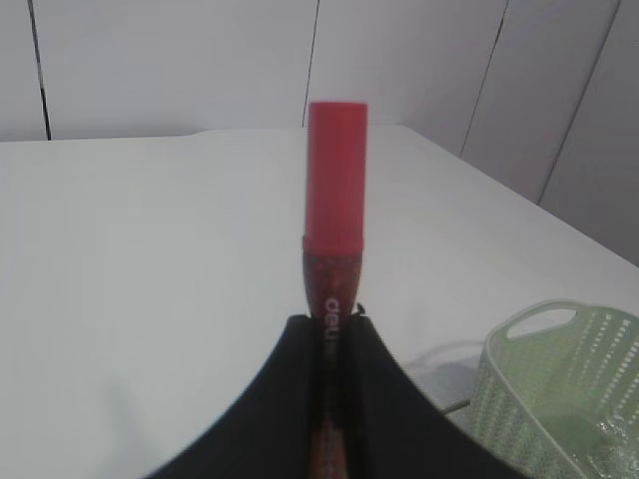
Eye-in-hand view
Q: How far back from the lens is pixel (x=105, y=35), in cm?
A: Its depth is about 67.3 cm.
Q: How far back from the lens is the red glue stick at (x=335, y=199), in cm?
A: It's roughly 10.1 cm from the lens.
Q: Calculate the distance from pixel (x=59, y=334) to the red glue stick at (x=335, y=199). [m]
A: Straight line: 0.360 m.
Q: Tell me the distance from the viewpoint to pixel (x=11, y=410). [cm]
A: Looks like 32.2 cm.
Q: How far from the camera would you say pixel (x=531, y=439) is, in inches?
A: Estimated at 10.3 in.
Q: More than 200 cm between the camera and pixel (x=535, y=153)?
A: No.
